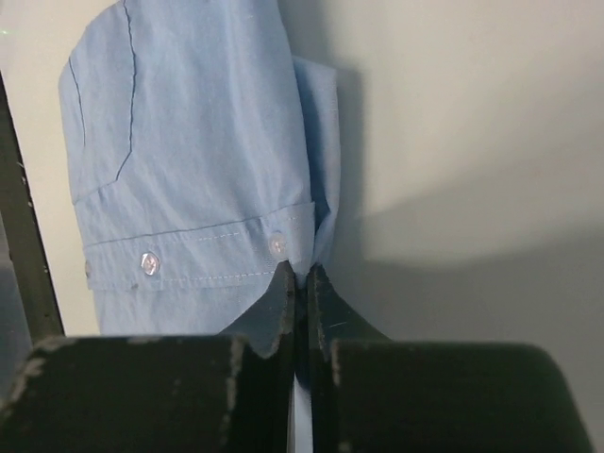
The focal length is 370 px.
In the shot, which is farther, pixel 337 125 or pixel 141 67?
pixel 141 67

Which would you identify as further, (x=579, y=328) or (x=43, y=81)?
(x=43, y=81)

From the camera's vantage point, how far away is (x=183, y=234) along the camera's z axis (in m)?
0.197

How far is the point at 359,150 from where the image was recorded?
0.494 ft

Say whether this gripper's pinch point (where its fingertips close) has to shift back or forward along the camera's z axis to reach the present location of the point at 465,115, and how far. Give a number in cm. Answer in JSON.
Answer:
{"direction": "back", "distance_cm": 2.4}

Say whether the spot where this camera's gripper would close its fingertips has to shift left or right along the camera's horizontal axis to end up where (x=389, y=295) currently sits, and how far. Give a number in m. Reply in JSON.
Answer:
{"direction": "right", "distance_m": 0.035}

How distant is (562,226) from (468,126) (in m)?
0.043

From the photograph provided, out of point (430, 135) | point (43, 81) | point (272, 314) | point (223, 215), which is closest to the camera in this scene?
point (272, 314)

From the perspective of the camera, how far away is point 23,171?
16.69 inches

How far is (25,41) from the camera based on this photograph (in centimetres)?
36.6

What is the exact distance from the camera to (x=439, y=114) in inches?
5.13

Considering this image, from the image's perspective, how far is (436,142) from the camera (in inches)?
5.20

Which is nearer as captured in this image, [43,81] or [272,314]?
[272,314]

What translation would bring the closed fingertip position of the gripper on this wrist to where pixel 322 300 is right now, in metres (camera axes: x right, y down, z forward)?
(0.006, 0.004, -0.047)

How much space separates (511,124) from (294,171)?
0.249 ft

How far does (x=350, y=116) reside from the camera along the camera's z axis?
15.1 centimetres

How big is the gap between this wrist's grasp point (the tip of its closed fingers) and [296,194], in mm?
28

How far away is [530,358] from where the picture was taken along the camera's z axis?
0.033m

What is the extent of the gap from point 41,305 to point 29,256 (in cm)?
6.1

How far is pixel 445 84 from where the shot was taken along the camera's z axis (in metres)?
0.128

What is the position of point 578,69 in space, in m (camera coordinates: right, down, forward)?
(0.077, -0.044, 0.105)

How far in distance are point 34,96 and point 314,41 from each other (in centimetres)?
35.5

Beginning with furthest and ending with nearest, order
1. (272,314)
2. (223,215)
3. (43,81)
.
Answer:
(43,81) > (223,215) > (272,314)

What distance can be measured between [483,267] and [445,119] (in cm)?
5.3

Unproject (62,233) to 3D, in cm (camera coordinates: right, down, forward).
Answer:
(-24.7, 1.1, 37.3)

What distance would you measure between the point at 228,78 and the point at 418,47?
0.272 feet

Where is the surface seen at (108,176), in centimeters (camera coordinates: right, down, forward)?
(-12.9, -3.1, 23.9)
